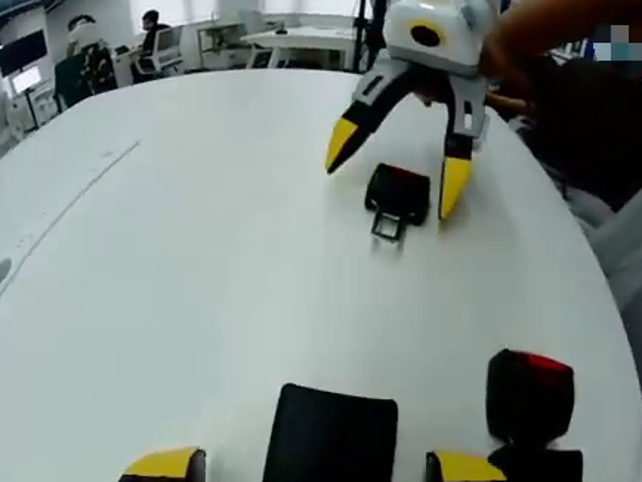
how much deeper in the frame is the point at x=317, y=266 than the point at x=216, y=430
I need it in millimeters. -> 82 millimetres farther.
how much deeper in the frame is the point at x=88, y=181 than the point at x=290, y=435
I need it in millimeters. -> 197 millimetres farther.
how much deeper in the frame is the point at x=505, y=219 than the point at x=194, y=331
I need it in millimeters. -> 106 millimetres farther.
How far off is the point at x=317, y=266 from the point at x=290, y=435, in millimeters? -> Looks like 119 millimetres.
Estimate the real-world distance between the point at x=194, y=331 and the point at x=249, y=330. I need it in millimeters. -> Just about 33 millimetres.
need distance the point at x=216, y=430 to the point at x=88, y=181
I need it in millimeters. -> I get 334 millimetres.
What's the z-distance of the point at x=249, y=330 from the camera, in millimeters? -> Roughly 167 millimetres.
